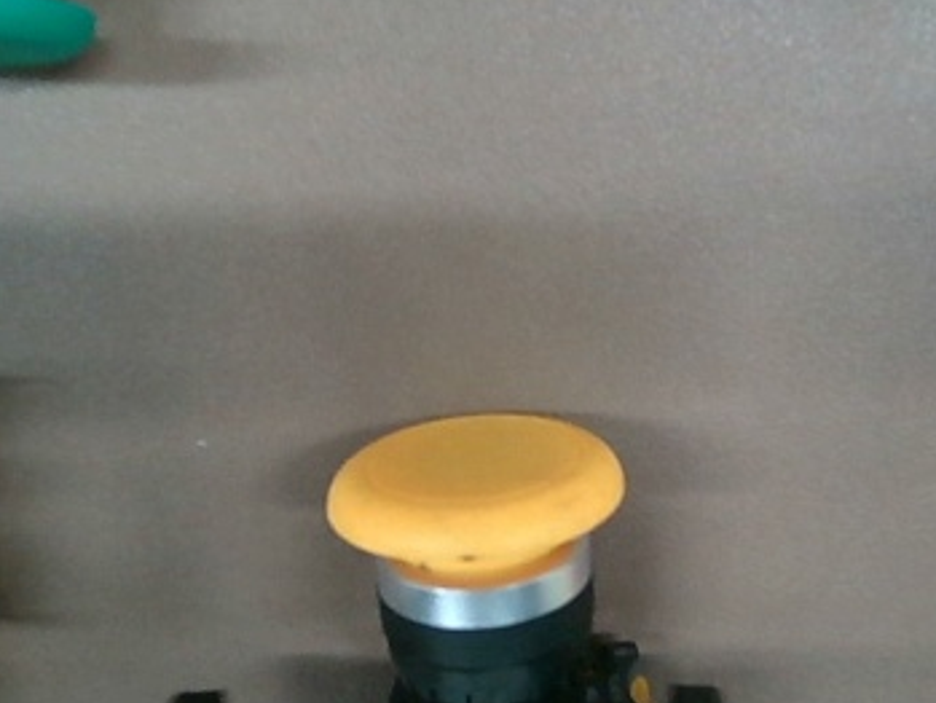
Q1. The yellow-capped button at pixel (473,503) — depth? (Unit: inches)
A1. Around 5.1 inches

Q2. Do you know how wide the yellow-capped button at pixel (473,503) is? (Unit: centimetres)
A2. Around 3.7 centimetres

